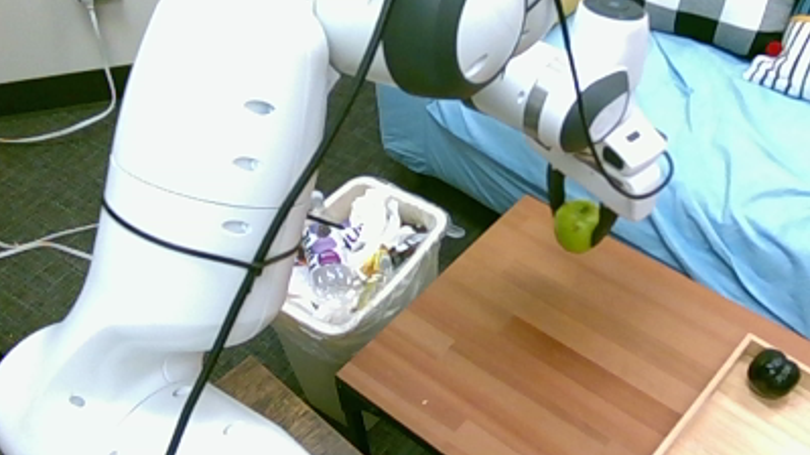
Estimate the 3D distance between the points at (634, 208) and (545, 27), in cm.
38.6
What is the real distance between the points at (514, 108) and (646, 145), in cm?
18.0
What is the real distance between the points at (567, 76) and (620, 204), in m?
0.221
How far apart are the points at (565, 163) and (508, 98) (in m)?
0.212
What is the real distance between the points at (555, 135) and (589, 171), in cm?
18.0
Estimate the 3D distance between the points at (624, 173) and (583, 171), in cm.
9.0
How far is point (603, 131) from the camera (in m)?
0.851
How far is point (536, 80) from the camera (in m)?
0.829
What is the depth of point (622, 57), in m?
0.846
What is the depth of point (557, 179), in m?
1.080
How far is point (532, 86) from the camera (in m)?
0.830
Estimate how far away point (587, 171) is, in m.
1.005
